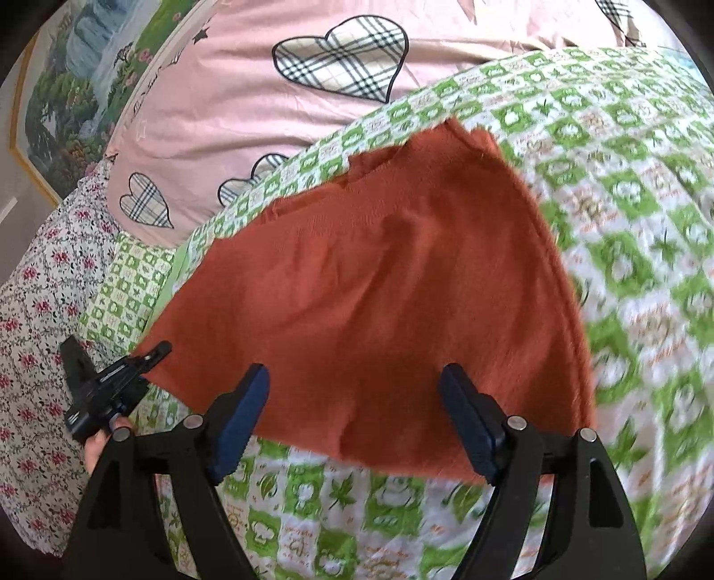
The depth at the spot at pixel x=282, y=150 is 44.7 cm.
As for the spot at pixel x=321, y=418 and the spot at pixel x=558, y=312, the farther away is the spot at pixel x=321, y=418.
The depth at the spot at pixel x=139, y=228 is 61.7 cm.
